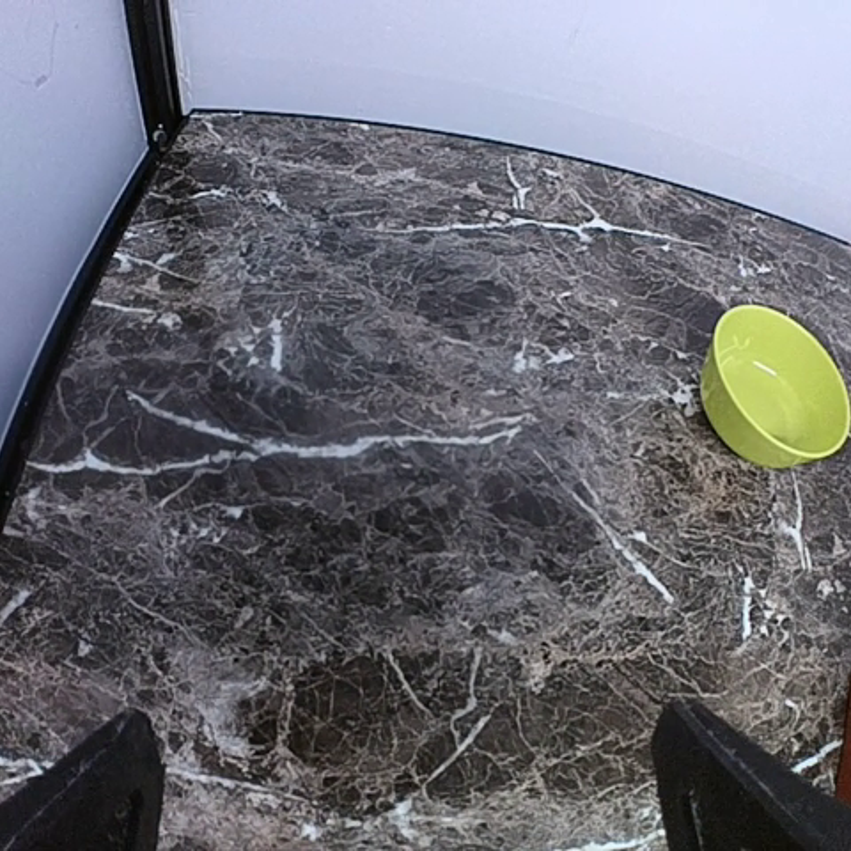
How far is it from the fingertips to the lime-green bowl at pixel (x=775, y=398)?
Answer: Around 15.3 in.
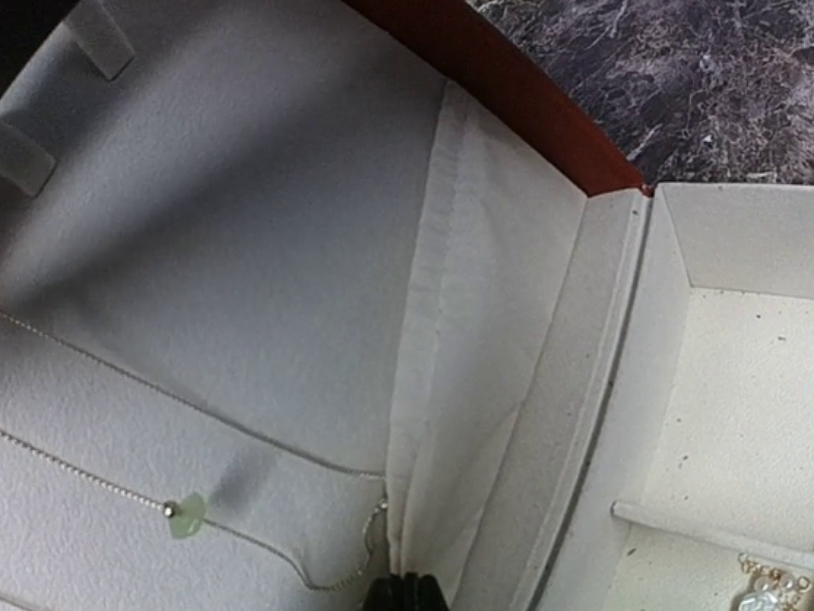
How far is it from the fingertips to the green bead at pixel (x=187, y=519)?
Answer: Around 1.8 in.
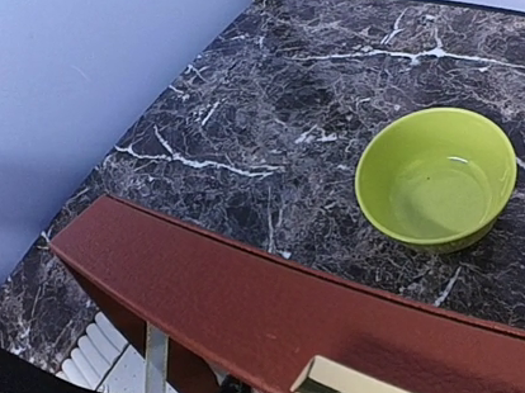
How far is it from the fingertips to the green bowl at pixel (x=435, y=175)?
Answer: Around 10.2 in.
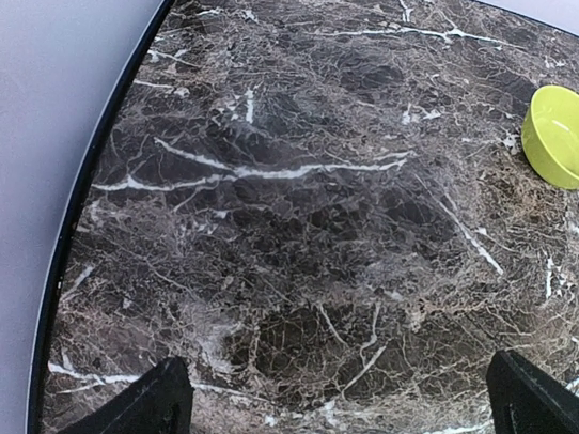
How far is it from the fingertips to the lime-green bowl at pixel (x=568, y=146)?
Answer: Around 14.7 in.
